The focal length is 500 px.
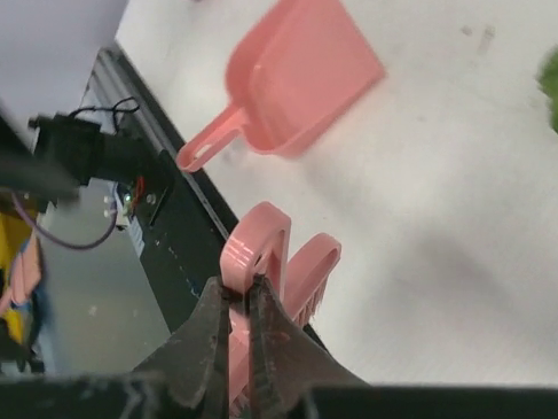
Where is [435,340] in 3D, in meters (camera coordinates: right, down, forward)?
(0.097, 0.082, 0.312)

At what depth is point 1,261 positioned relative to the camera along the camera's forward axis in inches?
111.01

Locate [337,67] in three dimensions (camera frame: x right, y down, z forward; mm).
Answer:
(47, -115, 411)

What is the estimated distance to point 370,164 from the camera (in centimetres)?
37.0

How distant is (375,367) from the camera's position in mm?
340

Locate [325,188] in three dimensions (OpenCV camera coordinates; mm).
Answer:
(37, -16, 401)

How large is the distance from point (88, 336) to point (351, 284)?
0.510 metres

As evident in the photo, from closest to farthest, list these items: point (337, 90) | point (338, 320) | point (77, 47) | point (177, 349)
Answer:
point (177, 349) → point (338, 320) → point (337, 90) → point (77, 47)

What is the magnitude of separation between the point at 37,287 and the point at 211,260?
0.601 metres

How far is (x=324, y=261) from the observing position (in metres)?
0.213

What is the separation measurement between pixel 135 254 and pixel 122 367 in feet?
0.490

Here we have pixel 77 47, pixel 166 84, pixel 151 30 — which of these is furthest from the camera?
pixel 77 47

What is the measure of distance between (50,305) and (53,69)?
1.368ft

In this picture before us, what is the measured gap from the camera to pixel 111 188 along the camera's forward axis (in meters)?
0.726

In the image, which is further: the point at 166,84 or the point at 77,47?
the point at 77,47

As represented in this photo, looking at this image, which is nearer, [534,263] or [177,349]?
[177,349]

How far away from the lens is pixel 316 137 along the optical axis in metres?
0.415

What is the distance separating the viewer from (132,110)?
69.0 cm

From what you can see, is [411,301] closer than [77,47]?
Yes

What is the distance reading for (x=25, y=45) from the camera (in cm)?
78.5

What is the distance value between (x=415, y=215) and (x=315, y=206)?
0.093m

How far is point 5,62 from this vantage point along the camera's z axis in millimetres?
786

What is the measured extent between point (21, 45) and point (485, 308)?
0.795m
